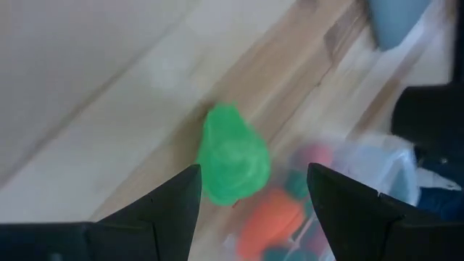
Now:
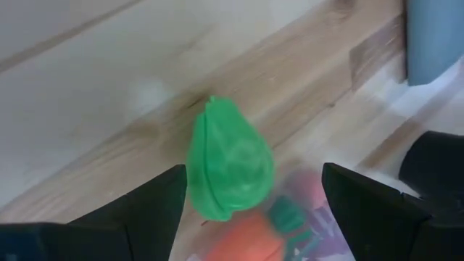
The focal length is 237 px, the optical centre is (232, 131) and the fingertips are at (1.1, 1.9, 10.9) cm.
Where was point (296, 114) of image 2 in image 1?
[290, 99]
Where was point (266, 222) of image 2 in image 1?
[284, 192]
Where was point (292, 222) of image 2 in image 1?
[305, 189]
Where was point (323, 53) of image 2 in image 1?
[302, 43]
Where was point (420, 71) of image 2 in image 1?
[388, 37]
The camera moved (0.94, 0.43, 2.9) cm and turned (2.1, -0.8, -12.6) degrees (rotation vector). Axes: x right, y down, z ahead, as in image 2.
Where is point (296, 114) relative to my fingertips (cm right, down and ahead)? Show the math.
In image 1: (290, 99)
Lens distortion: small
With the camera's turn undone = (290, 99) rotated by (-2.1, 0.8, 12.6) degrees = (298, 121)
Disparity in y = 121 - 114 = 7 px, too small to triangulate
Depth ≈ 17.5 cm
Right of the camera = (x - centre x) × depth / focal length = (296 - 232) × 17.5 / 237 = 4.7 cm
Down from the camera = (y - centre y) × depth / focal length = (114 - 131) × 17.5 / 237 = -1.3 cm
From the fingertips = (right, down, depth) - fingertips = (4.7, -1.3, 17.5) - (1.1, 1.9, 10.9) = (3.6, -3.2, 6.6) cm
Would closing now pinch that exact spot? no
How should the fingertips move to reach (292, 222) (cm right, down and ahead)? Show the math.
In image 1: (305, 189)
Lens distortion: small
With the camera's turn undone = (305, 189) rotated by (-2.1, 0.8, 12.6) degrees = (294, 214)
Disparity in y = 214 - 222 = -8 px, too small to triangulate
Depth ≈ 15.9 cm
Right of the camera = (x - centre x) × depth / focal length = (292 - 232) × 15.9 / 237 = 4.0 cm
Down from the camera = (y - centre y) × depth / focal length = (222 - 131) × 15.9 / 237 = 6.1 cm
From the fingertips = (right, down, depth) - fingertips = (4.0, 6.1, 15.9) - (1.1, 1.9, 10.9) = (2.9, 4.2, 5.0) cm
Would closing now pinch that exact spot? no
